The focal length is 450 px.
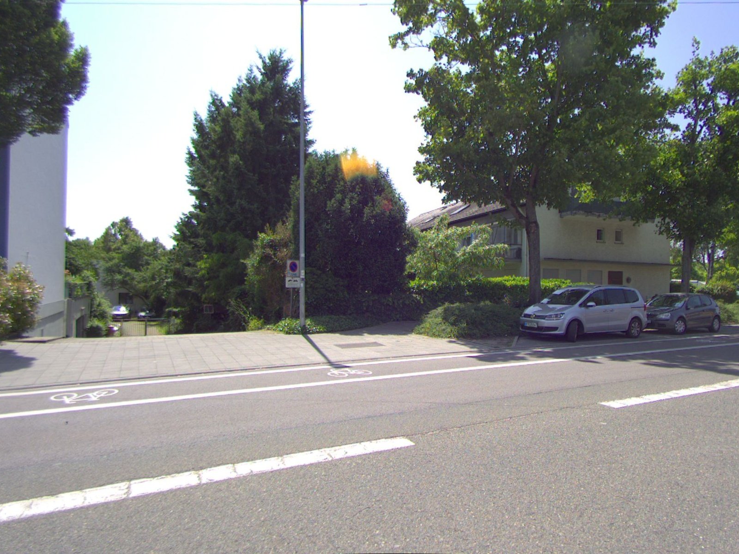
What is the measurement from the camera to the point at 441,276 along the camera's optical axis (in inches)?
787

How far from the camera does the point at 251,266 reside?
2126 centimetres

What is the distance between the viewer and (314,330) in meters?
13.9

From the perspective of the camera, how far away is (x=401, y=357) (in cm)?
996

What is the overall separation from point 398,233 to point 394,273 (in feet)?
5.06

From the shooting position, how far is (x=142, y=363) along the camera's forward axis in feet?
30.1

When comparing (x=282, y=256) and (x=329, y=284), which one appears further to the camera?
(x=282, y=256)

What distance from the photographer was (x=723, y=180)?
63.6 ft

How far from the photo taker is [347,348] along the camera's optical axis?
36.5 feet

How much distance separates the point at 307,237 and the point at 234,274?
37.8 ft

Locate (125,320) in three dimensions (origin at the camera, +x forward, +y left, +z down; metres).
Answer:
(48.46, 25.01, 4.34)

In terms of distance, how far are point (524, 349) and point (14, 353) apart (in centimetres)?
1116

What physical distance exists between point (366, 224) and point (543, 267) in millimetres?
16197

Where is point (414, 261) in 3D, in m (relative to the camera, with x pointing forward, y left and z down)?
(20.53, -2.04, -0.70)

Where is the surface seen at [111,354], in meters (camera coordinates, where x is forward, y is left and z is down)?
(9.93, 5.42, 1.57)

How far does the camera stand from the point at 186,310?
4116 cm

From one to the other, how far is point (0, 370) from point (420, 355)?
7.85 meters

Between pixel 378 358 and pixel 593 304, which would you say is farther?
pixel 593 304

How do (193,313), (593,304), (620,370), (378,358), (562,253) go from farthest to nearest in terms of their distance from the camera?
(193,313) → (562,253) → (593,304) → (378,358) → (620,370)

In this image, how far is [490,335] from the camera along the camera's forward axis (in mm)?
13863

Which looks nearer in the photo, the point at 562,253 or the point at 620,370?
the point at 620,370

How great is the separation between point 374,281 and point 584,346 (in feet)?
28.3

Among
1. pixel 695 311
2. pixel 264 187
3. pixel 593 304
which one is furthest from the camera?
pixel 264 187
